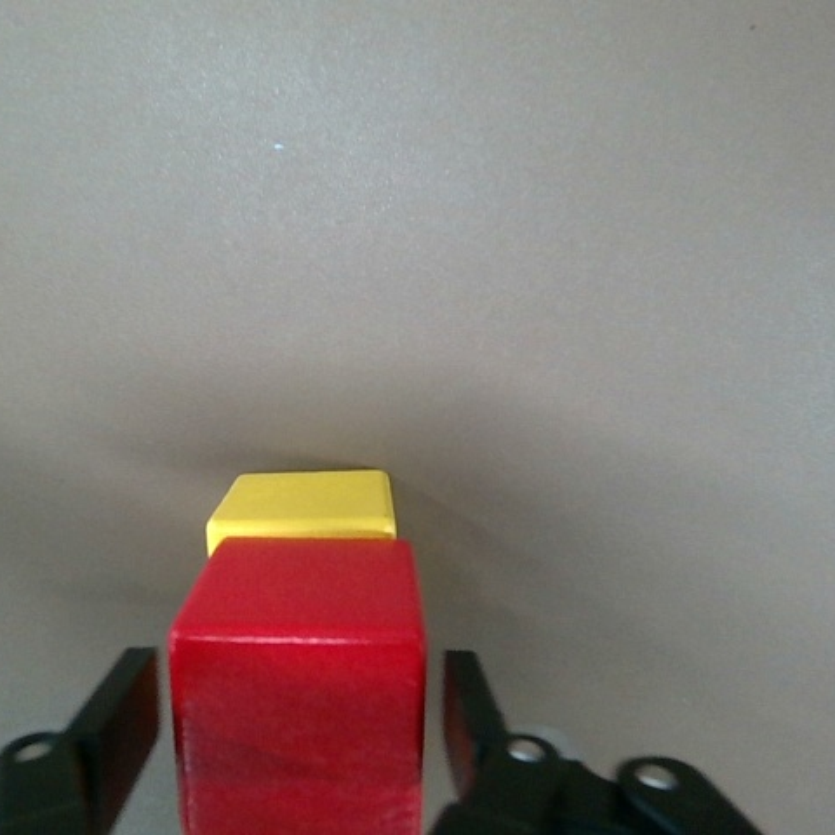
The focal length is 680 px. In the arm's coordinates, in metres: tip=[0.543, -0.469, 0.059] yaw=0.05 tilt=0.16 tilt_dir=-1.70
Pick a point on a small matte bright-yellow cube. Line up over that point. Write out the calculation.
Small matte bright-yellow cube: at (343, 503)
Where the gripper would land: (300, 679)
Offset right in the image ≈ 0.011 m
Offset up in the image ≈ 0.032 m
Image right, in the arm's axes = (cos(yaw), sin(yaw)) = (cos(0.05), sin(0.05)) = (0.999, 0.050)
Image up, in the arm's axes = (-sin(yaw), cos(yaw)) = (-0.050, 0.999)
Move = offset right × image right + offset up × image up = 0.011 × (0.999, 0.050) + 0.032 × (-0.050, 0.999) = (0.009, 0.033) m
Target = tip + move = (0.543, -0.469) + (0.009, 0.033) = (0.552, -0.436) m
Length of the move = √(0.009² + 0.033²) = 0.034 m
Lined up already (within 0.02 m)? 0.034 ≥ 0.02, so no
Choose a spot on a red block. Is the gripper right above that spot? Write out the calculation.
Red block: at (296, 634)
Where the gripper would land: (300, 679)
Offset right in the image ≈ 0.002 m
Offset up in the image ≈ 0.027 m
Image right, in the arm's axes = (cos(yaw), sin(yaw)) = (cos(0.05), sin(0.05)) = (0.999, 0.050)
Image up, in the arm's axes = (-sin(yaw), cos(yaw)) = (-0.050, 0.999)
Move = offset right × image right + offset up × image up = 0.002 × (0.999, 0.050) + 0.027 × (-0.050, 0.999) = (0.001, 0.027) m
Target = tip + move = (0.543, -0.469) + (0.001, 0.027) = (0.544, -0.442) m
Length of the move = √(0.001² + 0.027²) = 0.027 m
Lined up (within 0.02 m)? 0.027 ≥ 0.02, so no
